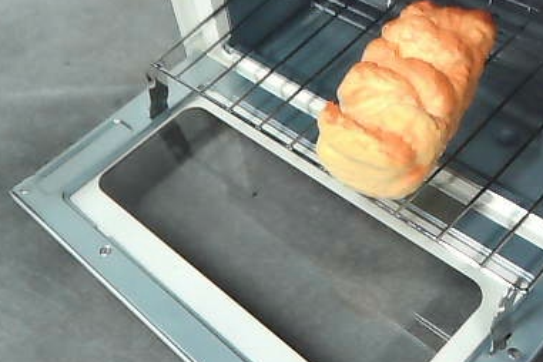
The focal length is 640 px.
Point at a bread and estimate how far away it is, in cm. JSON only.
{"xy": [406, 94], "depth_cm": 28.7}
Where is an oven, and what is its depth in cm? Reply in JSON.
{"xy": [314, 300], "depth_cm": 37.9}
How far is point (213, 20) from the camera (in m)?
0.426
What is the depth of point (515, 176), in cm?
38.7
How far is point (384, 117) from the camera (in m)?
0.287
